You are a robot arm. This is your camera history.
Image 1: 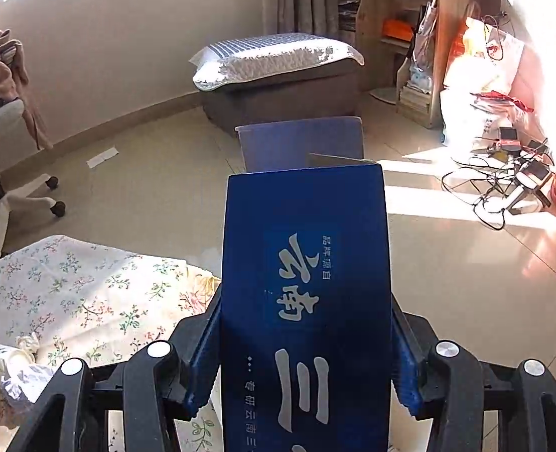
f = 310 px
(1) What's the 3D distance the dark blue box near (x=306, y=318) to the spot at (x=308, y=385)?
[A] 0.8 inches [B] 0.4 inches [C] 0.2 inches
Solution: A
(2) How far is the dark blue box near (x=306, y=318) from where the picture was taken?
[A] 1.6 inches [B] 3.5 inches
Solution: B
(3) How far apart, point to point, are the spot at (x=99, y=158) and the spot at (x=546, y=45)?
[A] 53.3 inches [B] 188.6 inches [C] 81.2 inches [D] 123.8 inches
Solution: C
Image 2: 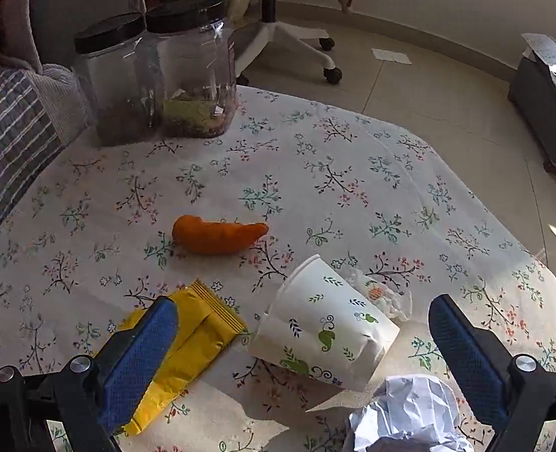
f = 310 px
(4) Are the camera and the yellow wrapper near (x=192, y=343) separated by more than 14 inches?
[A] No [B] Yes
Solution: A
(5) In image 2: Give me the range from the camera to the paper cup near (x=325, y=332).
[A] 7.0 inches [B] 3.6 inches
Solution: A
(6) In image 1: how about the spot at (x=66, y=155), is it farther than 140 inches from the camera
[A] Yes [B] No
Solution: B
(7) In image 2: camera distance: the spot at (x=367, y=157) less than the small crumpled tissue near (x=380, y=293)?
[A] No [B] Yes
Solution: A
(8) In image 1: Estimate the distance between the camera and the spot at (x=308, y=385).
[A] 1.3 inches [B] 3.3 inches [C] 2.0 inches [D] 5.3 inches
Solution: B
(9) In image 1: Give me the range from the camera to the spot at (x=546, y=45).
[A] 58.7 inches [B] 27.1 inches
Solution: B
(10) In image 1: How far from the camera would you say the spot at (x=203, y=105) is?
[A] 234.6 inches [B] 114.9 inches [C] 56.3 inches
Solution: C
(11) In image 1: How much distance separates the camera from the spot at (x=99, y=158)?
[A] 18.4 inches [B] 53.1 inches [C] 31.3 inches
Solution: B
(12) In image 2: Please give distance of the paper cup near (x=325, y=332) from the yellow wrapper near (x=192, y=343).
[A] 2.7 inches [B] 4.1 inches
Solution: B
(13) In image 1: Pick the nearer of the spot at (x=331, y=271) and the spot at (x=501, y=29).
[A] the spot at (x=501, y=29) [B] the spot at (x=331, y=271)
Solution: B
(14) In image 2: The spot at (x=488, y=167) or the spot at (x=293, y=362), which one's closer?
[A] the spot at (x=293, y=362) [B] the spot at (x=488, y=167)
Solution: A
